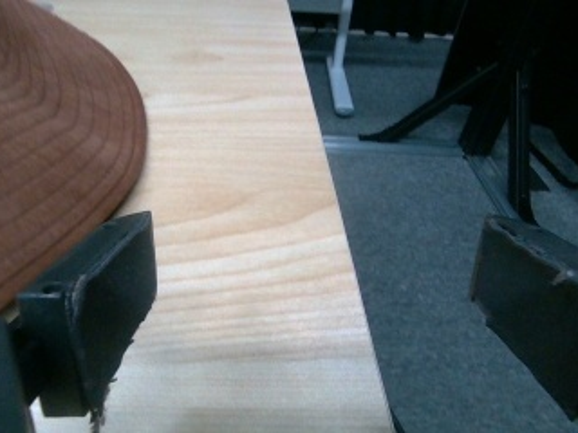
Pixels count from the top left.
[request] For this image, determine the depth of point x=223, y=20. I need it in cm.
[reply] Depth: 36.3 cm.
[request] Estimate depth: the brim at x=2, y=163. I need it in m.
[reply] Its depth is about 0.137 m.
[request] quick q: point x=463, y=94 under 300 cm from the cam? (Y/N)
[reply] Y
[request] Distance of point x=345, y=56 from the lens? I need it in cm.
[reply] 189.1 cm.
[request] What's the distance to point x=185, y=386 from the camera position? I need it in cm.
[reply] About 12.0 cm from the camera.
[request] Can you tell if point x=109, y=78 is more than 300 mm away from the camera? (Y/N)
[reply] N
